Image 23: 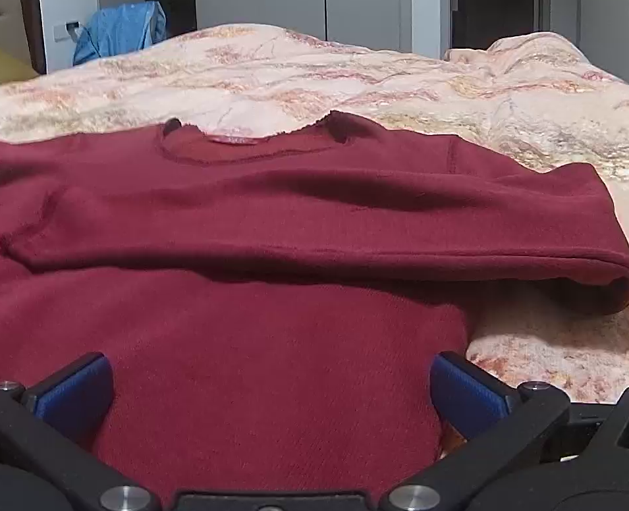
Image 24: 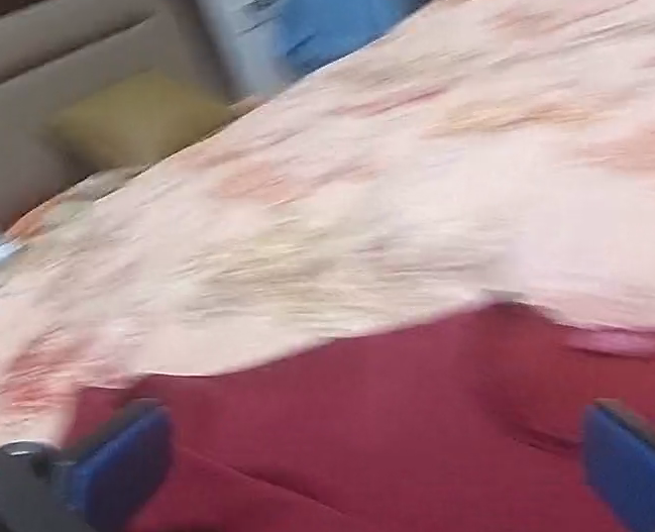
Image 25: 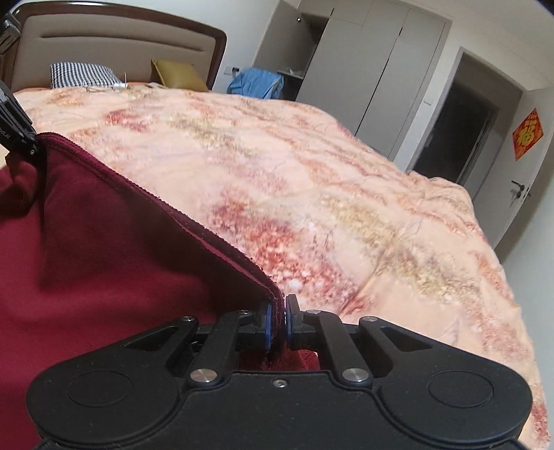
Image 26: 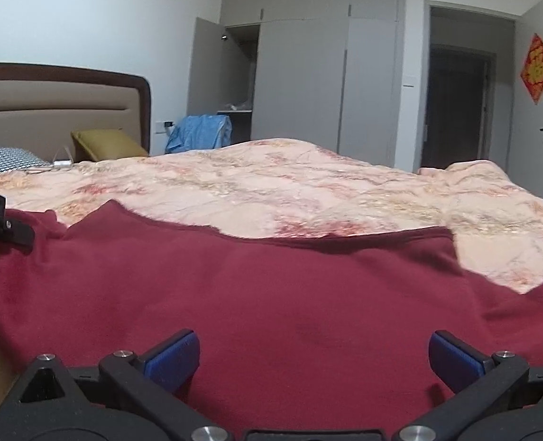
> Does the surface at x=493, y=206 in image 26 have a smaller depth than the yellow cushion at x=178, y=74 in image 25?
yep
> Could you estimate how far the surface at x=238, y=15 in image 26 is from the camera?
3.017 meters
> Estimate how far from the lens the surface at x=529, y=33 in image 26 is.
1.889 meters
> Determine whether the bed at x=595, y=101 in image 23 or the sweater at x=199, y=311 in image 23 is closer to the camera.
the sweater
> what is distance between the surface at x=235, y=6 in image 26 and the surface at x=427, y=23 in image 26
1.786 meters
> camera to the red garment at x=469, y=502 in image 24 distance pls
0.274 meters
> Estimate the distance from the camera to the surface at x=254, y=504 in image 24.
0.316 meters
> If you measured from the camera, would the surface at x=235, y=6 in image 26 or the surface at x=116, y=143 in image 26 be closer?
the surface at x=116, y=143 in image 26
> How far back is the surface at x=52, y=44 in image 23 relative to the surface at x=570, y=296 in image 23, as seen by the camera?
1.971 meters
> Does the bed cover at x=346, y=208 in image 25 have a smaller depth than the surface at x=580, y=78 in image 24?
yep
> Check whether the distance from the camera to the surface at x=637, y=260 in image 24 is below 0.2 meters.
nope
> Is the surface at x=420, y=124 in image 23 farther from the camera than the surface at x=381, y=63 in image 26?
nope
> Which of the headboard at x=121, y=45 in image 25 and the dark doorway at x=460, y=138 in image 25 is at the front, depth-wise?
the headboard
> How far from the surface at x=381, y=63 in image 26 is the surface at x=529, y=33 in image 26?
1.265 meters
